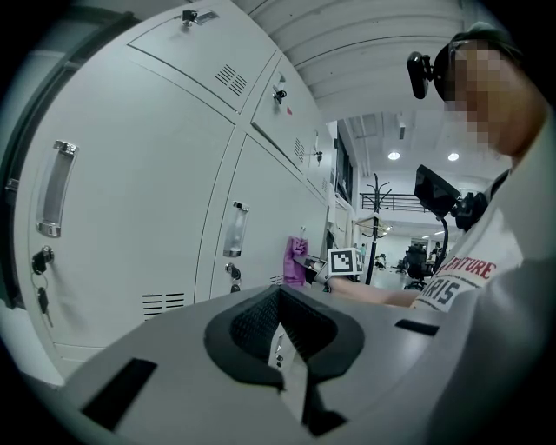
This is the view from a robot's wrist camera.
- distance from camera to the point at 198,129?
A) 19.3 inches B) 11.3 inches C) 6.6 inches
- C
- Camera-to-cloth located at 295,260 range?
A) 10.7 inches B) 22.0 inches C) 31.5 inches D) 15.4 inches
- D
- What's farther from the viewpoint: the point at 372,232 or the point at 275,183?
A) the point at 275,183 B) the point at 372,232
- B
- Depth to the point at 216,126, please.
A) 7.5 inches B) 4.7 inches
- A
